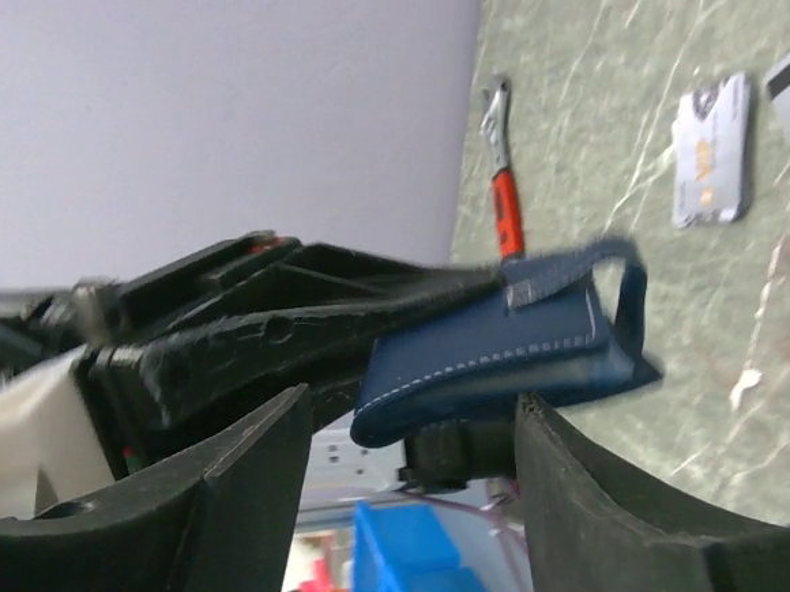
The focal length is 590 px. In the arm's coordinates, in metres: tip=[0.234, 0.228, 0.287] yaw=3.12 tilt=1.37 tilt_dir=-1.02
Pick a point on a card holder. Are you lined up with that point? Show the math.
Card holder: pixel (531, 340)
Where the gripper would land if lowered straight down: (594, 395)
Offset right in the image: about -0.009 m
Offset up in the image: about 0.016 m
Image right, in the arm's axes = (cos(yaw), sin(yaw)) = (cos(3.12), sin(3.12)) = (-1.000, 0.022)
Image up, in the arm's axes = (-sin(yaw), cos(yaw)) = (-0.022, -1.000)
Move = offset right * image right + offset up * image up = -0.009 * (-1.000, 0.022) + 0.016 * (-0.022, -1.000) = (0.009, -0.016) m
Target = tip + move = (0.234, 0.228) + (0.009, -0.016) = (0.243, 0.212) m
Length of the move = sqrt(0.009^2 + (-0.016)^2) = 0.018 m
Lined up (within 0.02 m)? 0.018 < 0.02, so yes
